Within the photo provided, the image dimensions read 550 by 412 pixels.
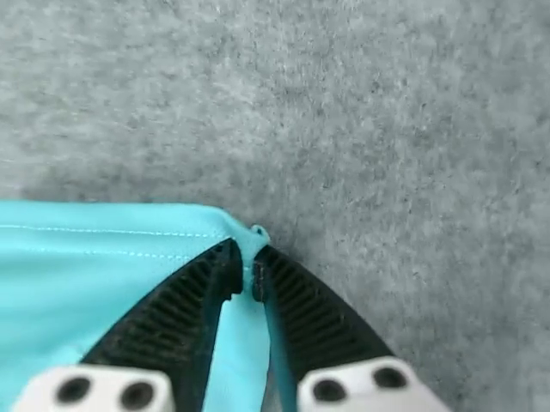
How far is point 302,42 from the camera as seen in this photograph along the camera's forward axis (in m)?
0.147

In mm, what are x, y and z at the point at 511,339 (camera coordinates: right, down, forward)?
(102, 59, 165)

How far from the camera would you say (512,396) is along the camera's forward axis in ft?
0.553

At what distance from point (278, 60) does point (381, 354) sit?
0.109m

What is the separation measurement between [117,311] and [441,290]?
5.01 inches

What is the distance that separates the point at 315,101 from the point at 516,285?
113 mm

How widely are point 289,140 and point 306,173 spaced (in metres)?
0.015

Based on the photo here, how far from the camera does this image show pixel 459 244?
0.524ft

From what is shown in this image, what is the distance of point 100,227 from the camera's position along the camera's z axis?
0.142 meters

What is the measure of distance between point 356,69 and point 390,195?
0.167ft

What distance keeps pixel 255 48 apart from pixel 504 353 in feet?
0.532

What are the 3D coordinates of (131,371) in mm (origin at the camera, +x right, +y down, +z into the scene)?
(-27, 34, 77)

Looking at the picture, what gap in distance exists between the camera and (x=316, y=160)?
15.3cm

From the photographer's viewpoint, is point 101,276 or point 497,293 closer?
point 101,276

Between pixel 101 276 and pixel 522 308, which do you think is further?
pixel 522 308

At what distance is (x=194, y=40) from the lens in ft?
0.482

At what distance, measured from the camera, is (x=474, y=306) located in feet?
0.534

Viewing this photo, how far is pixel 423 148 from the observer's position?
0.155m

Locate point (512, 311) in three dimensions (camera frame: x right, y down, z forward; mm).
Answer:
(101, 46, 164)

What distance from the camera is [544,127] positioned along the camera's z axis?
0.510ft
